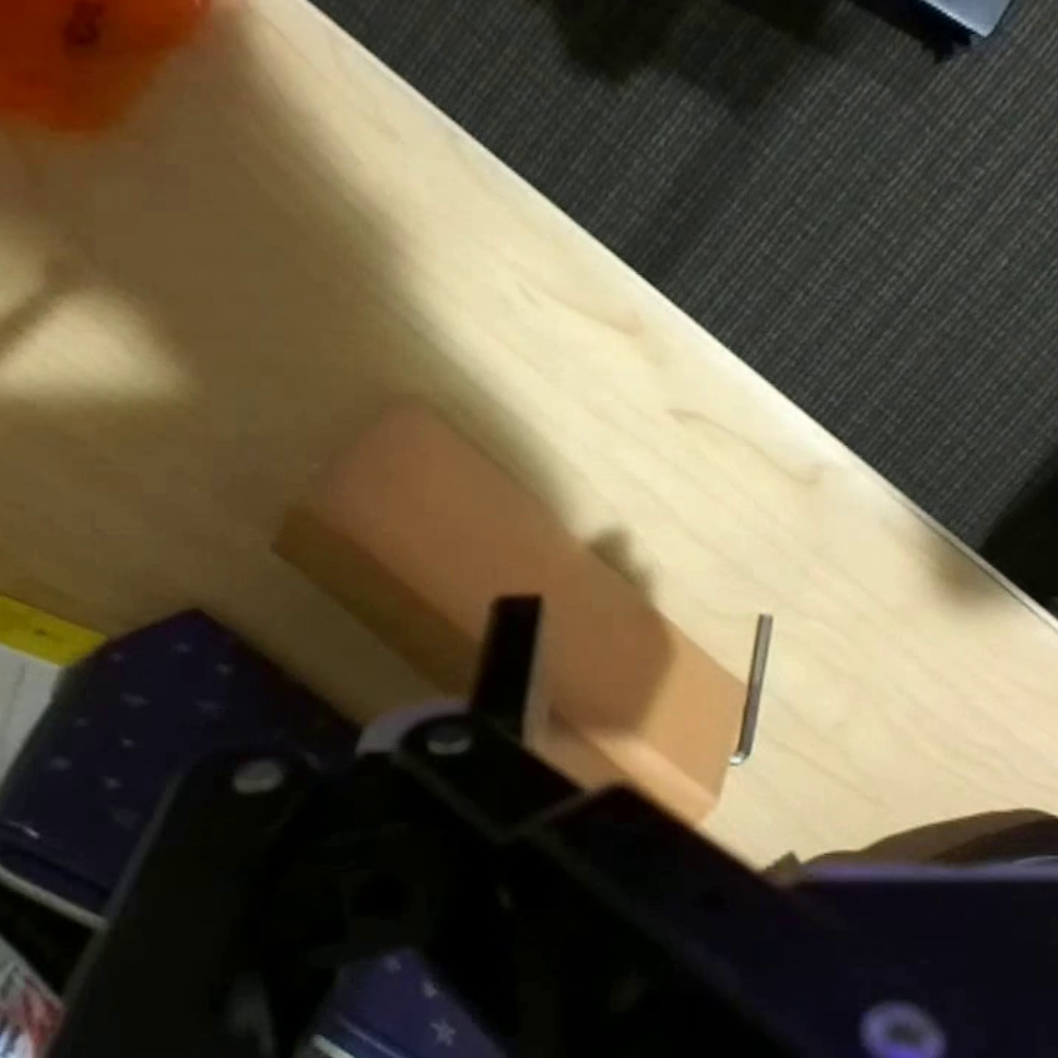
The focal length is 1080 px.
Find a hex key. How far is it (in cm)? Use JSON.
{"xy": [753, 691], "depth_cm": 39.3}
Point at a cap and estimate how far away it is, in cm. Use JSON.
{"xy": [991, 838], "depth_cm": 39.6}
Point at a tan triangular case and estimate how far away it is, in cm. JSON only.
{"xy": [517, 560], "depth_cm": 34.8}
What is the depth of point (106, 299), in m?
0.363
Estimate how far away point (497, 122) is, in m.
1.085
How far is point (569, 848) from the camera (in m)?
0.091
